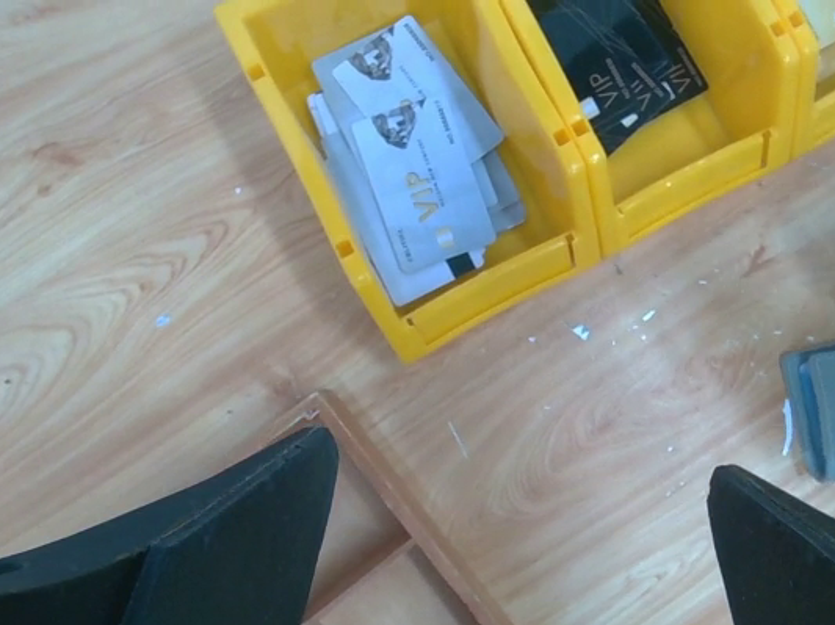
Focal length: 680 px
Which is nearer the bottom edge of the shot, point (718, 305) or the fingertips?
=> the fingertips
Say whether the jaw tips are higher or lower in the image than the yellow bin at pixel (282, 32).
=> lower
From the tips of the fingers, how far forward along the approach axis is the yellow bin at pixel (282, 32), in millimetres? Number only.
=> 255
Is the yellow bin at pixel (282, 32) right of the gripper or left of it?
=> left
